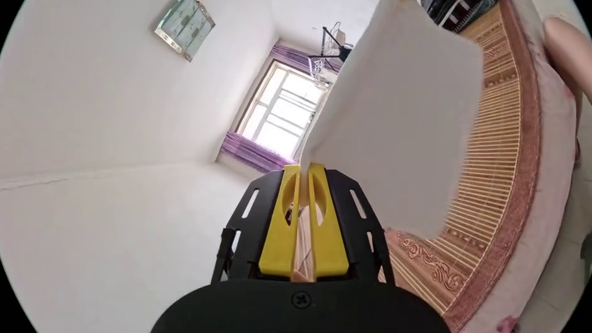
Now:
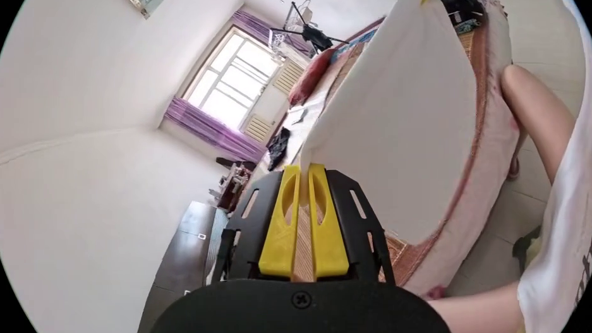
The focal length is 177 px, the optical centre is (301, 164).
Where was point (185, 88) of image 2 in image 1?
[237, 123]
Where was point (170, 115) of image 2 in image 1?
[225, 149]
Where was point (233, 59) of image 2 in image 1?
[280, 91]
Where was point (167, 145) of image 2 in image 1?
[224, 177]
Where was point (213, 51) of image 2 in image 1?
[260, 86]
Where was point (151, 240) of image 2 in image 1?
[203, 265]
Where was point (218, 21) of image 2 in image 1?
[258, 58]
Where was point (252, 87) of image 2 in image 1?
[301, 116]
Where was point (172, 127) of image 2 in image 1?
[228, 161]
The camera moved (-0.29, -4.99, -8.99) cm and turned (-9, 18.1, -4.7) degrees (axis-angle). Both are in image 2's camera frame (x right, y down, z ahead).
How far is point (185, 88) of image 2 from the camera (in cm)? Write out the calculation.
Match in image 1: (237, 123)
Lens distortion: too large to triangulate
Estimated depth ≈ 443.7 cm
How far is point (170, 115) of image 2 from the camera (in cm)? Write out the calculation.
Match in image 1: (225, 149)
Lens distortion: too large to triangulate
Estimated depth ≈ 438.4 cm
